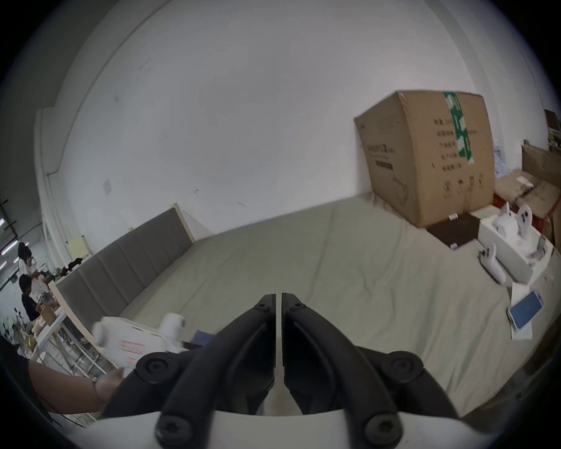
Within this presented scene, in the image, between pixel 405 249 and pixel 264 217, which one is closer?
pixel 405 249

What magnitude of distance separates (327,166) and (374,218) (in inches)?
20.37

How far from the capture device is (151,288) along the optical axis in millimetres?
816

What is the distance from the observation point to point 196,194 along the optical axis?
129.0cm

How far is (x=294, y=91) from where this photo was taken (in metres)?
0.904

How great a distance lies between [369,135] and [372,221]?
48.7 cm

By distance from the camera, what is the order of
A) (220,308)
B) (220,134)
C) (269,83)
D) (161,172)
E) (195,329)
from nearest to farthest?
1. (195,329)
2. (220,308)
3. (269,83)
4. (220,134)
5. (161,172)

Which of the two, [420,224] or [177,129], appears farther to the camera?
[177,129]

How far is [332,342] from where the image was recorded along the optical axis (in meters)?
0.058

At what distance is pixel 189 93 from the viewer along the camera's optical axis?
3.133 feet

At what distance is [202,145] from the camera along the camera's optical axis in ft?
3.689

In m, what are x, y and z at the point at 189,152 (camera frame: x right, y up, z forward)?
(-0.704, 0.565, 1.153)

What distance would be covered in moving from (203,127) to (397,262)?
138.6 centimetres

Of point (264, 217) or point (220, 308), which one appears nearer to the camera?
point (220, 308)

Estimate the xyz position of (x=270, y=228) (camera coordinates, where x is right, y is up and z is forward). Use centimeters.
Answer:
(-6.4, -2.2, 108.0)

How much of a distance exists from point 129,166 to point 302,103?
1739 mm

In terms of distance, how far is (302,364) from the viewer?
68 mm

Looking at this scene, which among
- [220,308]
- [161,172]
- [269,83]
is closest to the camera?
[220,308]

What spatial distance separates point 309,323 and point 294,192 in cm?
114.3

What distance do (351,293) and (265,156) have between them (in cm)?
99.3

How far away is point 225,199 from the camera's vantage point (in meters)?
1.272

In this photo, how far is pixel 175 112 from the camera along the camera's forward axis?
3.361 feet

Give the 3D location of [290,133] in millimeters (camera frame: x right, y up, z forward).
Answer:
(69, 593, 1025)
